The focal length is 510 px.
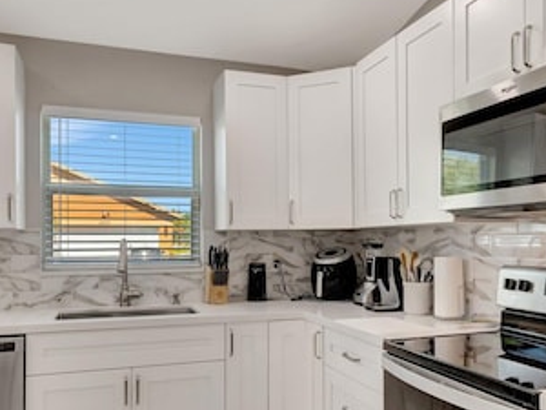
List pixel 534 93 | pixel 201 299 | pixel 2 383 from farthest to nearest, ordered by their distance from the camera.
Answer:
pixel 201 299 → pixel 2 383 → pixel 534 93

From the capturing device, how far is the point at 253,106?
124 inches

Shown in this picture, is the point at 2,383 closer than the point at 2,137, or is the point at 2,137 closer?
the point at 2,383

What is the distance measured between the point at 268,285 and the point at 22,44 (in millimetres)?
2051

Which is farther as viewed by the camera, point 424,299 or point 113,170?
point 113,170

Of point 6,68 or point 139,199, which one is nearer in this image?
point 6,68

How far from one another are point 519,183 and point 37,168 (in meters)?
2.66

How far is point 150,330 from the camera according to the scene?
8.46 ft

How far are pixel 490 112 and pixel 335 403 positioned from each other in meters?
1.49

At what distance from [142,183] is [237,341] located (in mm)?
1254

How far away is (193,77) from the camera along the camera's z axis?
11.2ft

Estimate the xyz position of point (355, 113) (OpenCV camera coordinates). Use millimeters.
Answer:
(487, -520, 2988)

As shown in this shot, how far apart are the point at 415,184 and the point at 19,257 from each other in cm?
227

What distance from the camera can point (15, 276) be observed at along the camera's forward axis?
3.01 m

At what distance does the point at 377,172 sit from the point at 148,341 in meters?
1.48

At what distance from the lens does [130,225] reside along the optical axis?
10.8 feet

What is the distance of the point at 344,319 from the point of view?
2.43 m

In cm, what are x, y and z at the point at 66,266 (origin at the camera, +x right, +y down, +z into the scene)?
(-123, 38, 312)

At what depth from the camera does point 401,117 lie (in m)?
2.52

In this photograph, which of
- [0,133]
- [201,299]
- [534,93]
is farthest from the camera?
[201,299]

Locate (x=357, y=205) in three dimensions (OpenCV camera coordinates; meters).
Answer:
(0.49, 0.01, 2.93)

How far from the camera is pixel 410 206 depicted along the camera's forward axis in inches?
95.2

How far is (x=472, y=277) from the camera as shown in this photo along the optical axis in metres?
2.39
